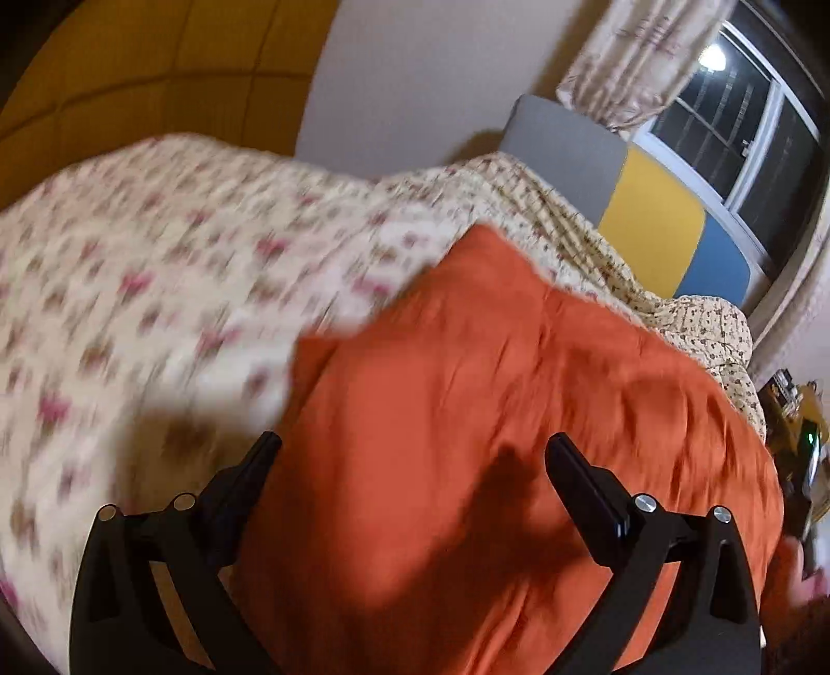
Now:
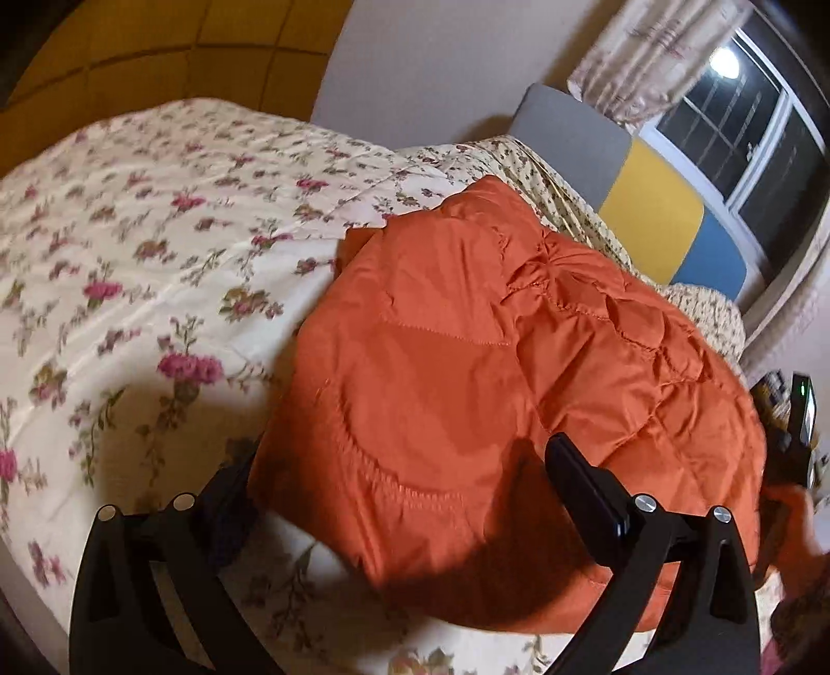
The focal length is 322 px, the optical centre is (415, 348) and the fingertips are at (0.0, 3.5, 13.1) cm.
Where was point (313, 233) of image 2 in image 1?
[265, 329]
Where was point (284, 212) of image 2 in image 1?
[237, 295]
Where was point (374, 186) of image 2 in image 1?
[345, 242]
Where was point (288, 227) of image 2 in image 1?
[239, 320]
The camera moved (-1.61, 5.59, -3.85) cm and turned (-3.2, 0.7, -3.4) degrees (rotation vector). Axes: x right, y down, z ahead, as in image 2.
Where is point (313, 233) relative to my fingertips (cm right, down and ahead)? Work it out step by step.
In image 1: (265, 329)
Lens distortion: too large to triangulate
Depth by eye: about 21.4 cm
Right of the camera: about -7.3 cm
Down from the camera: about -8.3 cm
Offset = (right, down, depth) - fingertips = (-7.3, -8.3, 21.4) - (0.0, 3.5, 13.1) = (-7.3, -11.8, 8.3) cm
Between the fingers? no
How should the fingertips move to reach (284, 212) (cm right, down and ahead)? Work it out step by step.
In image 1: (237, 295)
Lens distortion: too large to triangulate
Depth by eye: about 22.6 cm
Right of the camera: about -10.5 cm
Down from the camera: about -10.8 cm
Offset = (right, down, depth) - fingertips = (-10.5, -10.8, 22.6) - (0.0, 3.5, 13.1) = (-10.5, -14.3, 9.5) cm
Between the fingers? no
